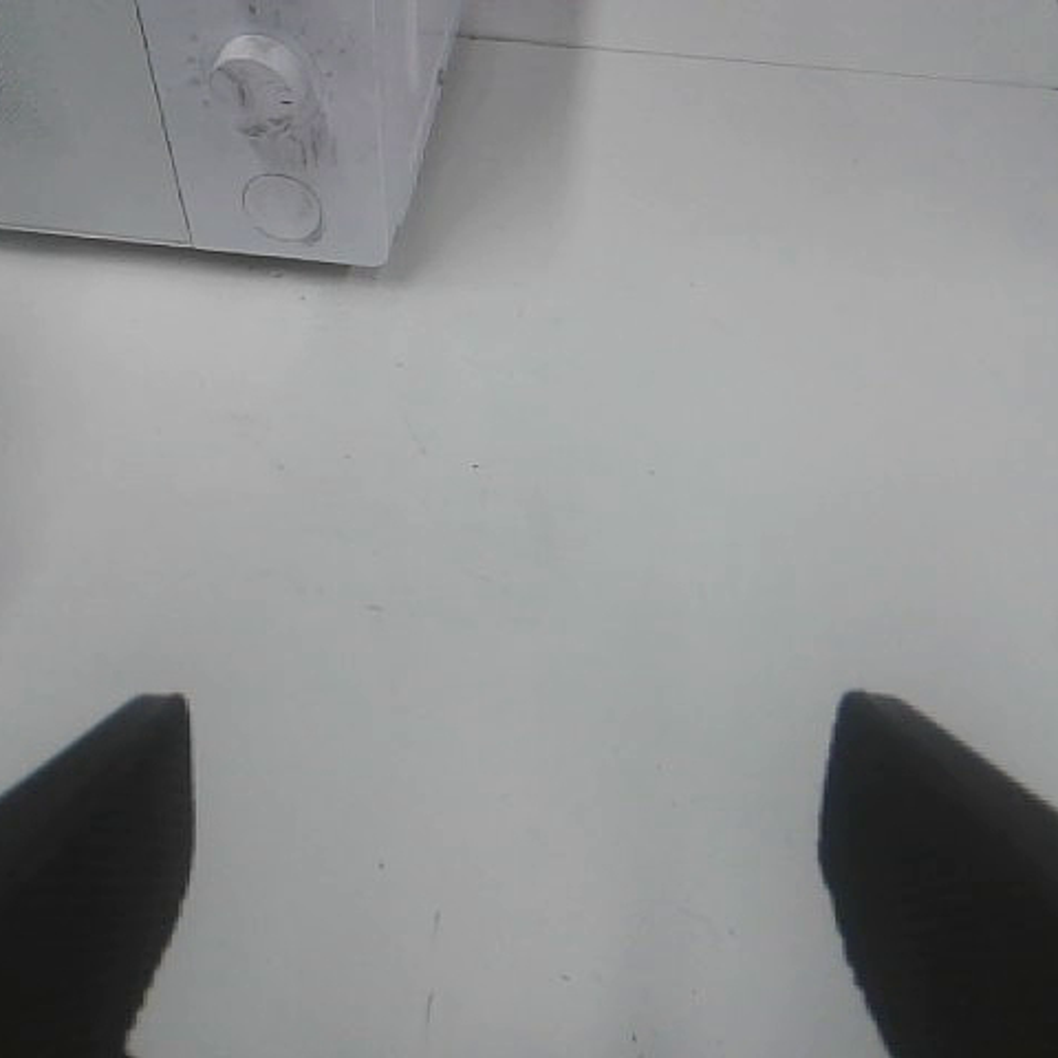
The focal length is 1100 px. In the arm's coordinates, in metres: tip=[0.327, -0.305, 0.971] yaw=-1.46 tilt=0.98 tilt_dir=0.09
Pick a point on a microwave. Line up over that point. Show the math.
Microwave: at (98, 113)
Where the gripper would land: below the picture
Gap right in the picture ≈ -0.162 m
Gap up in the picture ≈ 0.360 m
Picture right, in the arm's axes = (cos(yaw), sin(yaw)) = (cos(-1.46), sin(-1.46)) = (0.111, -0.994)
Picture up, in the arm's axes = (-sin(yaw), cos(yaw)) = (0.994, 0.111)
Move = gap right × picture right + gap up × picture up = -0.162 × (0.111, -0.994) + 0.360 × (0.994, 0.111) = (0.340, 0.201) m
Goal = tip + move = (0.327, -0.305) + (0.340, 0.201) = (0.667, -0.104) m
Distance to move = √(0.340² + 0.201²) = 0.395 m
Lined up already (within 0.02 m)? 0.395 ≥ 0.02, so no
